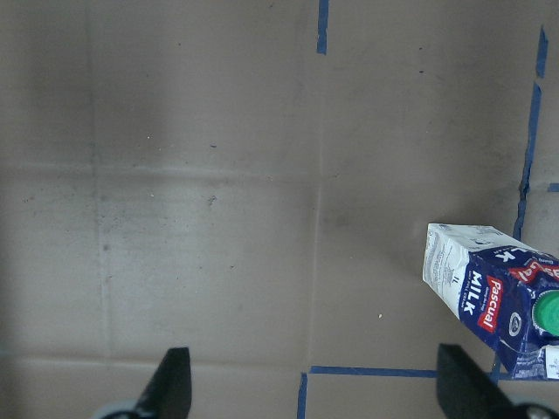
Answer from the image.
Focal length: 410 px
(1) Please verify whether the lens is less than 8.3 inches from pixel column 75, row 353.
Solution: nope
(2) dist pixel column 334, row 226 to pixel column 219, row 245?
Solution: 5.3 inches
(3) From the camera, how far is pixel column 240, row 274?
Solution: 18.8 inches
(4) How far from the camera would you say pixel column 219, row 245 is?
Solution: 18.6 inches
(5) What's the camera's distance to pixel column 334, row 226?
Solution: 18.3 inches
